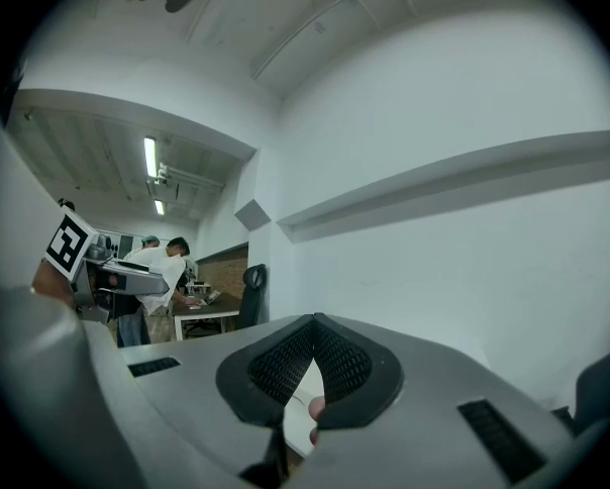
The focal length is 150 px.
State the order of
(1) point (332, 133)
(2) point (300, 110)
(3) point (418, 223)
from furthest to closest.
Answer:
(2) point (300, 110) → (1) point (332, 133) → (3) point (418, 223)

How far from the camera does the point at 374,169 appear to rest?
0.585 meters

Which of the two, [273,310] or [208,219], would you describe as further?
[208,219]

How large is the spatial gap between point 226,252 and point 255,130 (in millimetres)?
1767

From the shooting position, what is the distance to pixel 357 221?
2.637ft

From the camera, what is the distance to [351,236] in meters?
0.816

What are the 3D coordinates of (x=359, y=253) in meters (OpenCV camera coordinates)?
(0.285, 0.047, 0.776)

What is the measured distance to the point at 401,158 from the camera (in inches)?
19.56

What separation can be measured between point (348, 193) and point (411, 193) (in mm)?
304

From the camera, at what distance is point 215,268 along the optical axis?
110.20 inches

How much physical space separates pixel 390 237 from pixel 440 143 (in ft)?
1.497

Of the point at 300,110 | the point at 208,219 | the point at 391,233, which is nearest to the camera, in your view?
the point at 391,233

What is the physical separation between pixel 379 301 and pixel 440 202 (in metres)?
0.534

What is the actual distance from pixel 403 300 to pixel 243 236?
1526 millimetres

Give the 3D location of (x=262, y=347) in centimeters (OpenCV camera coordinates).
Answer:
(-2.2, 5.2, 6.8)

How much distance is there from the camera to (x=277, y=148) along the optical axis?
3.932 ft

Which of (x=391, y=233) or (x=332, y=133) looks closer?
(x=391, y=233)

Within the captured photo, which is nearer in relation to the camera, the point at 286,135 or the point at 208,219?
the point at 286,135

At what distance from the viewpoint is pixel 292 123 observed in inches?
45.62

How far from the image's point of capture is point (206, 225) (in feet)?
11.835

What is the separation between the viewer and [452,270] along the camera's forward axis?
45.2 centimetres

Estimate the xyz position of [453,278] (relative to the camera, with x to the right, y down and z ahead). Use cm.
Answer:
(58.5, 14.0, 44.4)

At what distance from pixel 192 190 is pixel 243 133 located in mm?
3205
